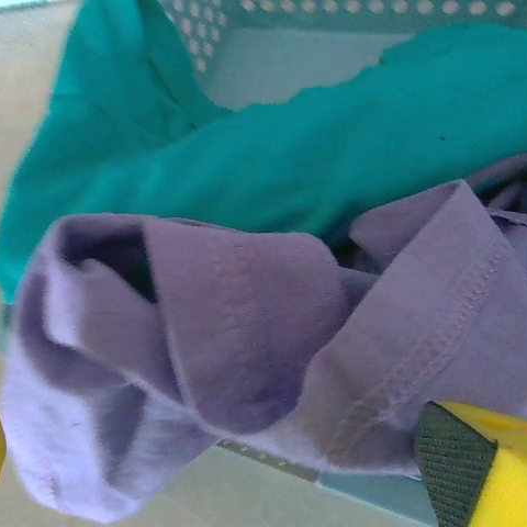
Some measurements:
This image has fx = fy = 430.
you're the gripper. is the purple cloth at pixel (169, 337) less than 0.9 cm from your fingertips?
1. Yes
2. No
2.
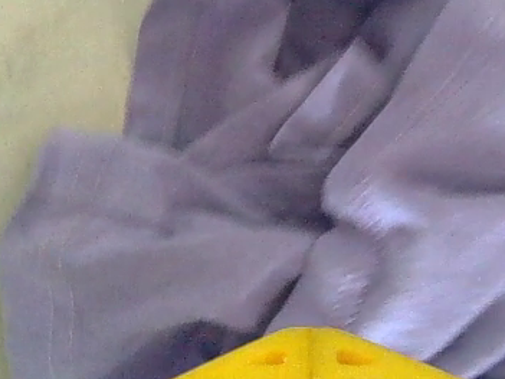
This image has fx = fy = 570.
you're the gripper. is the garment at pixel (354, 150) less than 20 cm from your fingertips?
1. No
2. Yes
2.
